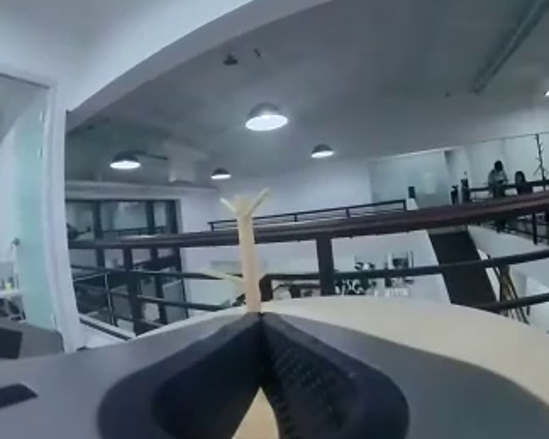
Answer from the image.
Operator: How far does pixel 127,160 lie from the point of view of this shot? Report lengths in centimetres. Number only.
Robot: 385.0
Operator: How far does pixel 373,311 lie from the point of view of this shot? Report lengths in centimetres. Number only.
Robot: 67.6
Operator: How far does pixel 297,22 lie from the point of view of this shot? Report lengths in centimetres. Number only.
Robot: 270.2
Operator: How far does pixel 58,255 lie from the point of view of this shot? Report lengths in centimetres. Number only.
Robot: 169.9
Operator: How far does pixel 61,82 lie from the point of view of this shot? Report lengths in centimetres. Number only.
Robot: 164.9
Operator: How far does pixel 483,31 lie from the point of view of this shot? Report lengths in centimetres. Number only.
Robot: 278.8
